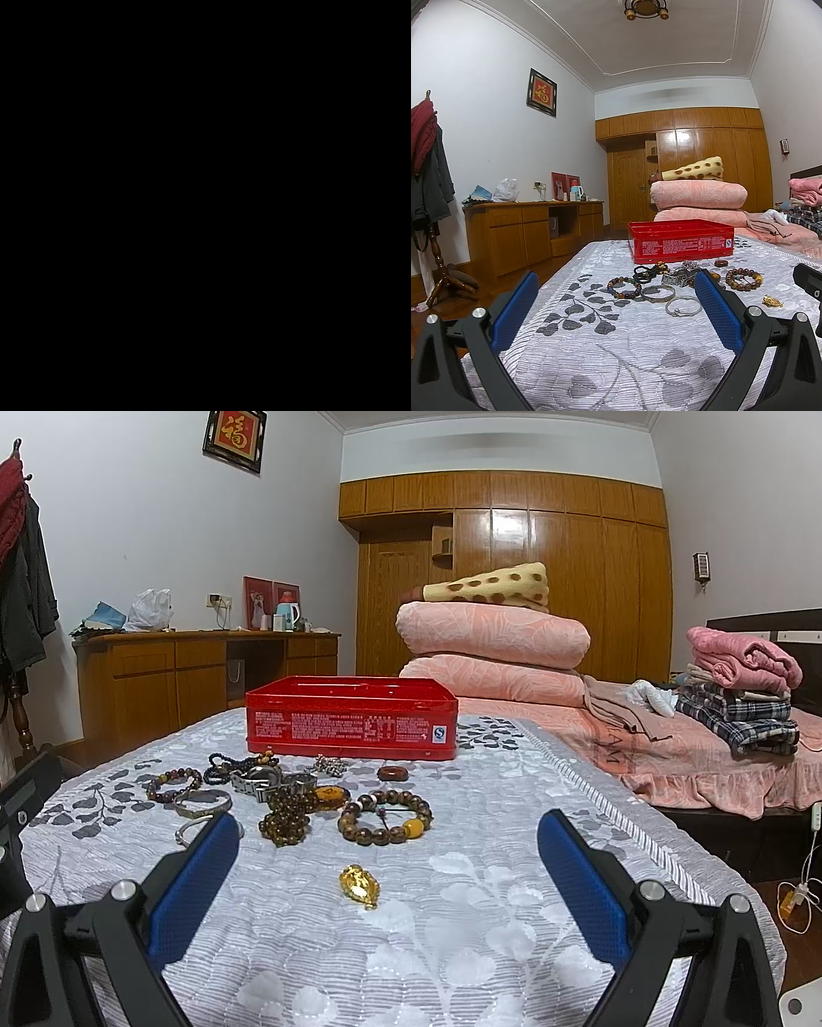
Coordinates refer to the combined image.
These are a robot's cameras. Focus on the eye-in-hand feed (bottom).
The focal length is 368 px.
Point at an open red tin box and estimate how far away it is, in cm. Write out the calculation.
Pixel: (351, 717)
Edges: (245, 715), (456, 720)
Size in pixels = √((456 - 245)² + (720 - 715)²) = 211 px
Physical size ≈ 23.9 cm
Distance = focal length × physical size / size in pixels = 368 × 23.9 / 211 = 41.7 cm
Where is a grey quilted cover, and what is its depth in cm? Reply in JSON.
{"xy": [447, 1005], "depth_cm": 10.5}
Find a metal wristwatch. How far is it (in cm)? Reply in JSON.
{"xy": [267, 782], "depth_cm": 28.8}
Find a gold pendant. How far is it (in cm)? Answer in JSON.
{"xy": [358, 886], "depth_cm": 17.5}
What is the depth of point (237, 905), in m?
0.154
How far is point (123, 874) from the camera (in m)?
0.156
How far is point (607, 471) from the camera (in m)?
2.672
